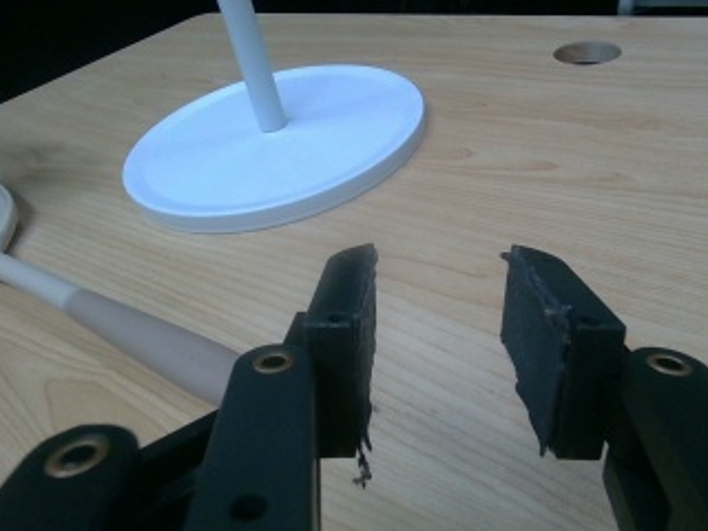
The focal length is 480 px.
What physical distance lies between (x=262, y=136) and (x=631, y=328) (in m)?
0.260

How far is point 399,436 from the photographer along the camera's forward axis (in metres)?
0.165

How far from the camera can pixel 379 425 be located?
6.71 inches

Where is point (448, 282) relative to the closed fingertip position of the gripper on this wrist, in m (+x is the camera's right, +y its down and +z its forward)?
(0.025, 0.001, 0.103)

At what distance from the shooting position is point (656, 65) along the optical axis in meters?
0.328

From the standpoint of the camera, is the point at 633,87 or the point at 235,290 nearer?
the point at 235,290

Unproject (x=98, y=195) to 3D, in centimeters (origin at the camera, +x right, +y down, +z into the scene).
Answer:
(-17.3, -4.8, 34.2)

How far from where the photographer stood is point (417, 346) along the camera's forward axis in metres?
0.192

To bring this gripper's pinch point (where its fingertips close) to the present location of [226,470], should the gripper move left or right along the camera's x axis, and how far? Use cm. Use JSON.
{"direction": "left", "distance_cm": 3.2}

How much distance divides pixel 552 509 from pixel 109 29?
31.65 inches

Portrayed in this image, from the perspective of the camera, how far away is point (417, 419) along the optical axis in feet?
0.554

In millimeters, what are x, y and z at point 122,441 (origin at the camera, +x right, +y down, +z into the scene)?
(-28, 21, 61)

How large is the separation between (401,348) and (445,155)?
0.480ft

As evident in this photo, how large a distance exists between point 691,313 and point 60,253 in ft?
1.069

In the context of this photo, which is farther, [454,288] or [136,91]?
[136,91]

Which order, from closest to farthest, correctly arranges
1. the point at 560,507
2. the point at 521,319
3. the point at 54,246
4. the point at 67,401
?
1. the point at 521,319
2. the point at 560,507
3. the point at 67,401
4. the point at 54,246

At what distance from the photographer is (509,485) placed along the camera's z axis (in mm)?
146

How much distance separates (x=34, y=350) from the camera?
0.237 metres

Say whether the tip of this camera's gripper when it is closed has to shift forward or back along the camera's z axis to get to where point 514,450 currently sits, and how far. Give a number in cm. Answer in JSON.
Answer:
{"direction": "forward", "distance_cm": 4.2}

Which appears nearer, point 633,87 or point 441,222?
point 441,222

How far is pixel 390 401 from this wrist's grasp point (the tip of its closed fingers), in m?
0.078

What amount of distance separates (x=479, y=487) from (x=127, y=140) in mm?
380

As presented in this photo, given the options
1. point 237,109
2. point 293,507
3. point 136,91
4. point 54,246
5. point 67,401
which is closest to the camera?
point 293,507

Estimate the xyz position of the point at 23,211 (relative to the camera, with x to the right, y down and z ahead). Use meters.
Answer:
(-0.225, -0.037, 0.346)

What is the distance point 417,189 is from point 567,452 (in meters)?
0.208

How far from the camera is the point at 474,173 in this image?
27.3 cm

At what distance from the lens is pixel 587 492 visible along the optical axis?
139 mm
